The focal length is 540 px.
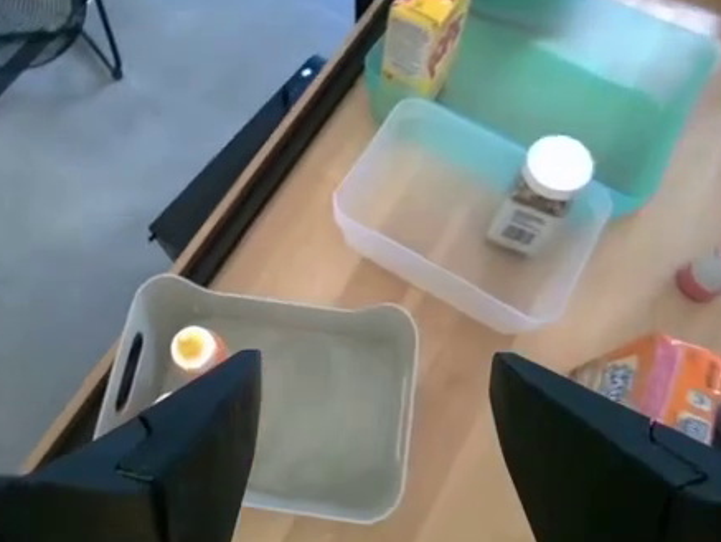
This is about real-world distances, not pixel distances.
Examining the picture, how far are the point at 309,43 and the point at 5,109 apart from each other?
3.026ft

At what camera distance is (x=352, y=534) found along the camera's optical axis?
0.38 m

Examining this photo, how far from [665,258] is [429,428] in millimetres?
254

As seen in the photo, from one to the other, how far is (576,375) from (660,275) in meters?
0.13

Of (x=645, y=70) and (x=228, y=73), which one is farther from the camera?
(x=228, y=73)

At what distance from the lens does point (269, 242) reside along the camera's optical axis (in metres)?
0.46

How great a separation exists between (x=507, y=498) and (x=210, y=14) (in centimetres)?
170.4

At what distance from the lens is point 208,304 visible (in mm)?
399

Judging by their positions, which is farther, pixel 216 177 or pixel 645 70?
pixel 216 177

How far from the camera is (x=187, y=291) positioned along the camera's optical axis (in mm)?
379

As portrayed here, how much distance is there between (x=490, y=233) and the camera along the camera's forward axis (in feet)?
1.51

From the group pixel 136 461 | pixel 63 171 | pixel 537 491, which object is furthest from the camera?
pixel 63 171

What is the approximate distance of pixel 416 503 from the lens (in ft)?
1.28

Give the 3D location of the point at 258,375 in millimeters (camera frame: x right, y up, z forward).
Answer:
(-19, -20, 99)

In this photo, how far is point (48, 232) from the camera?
1.36 m

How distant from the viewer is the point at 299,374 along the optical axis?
418 millimetres

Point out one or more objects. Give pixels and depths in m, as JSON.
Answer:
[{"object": "grey-white plastic bin", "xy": [353, 367], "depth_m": 0.422}]

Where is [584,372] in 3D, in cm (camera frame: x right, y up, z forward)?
(16.5, -7.5, 40.3)
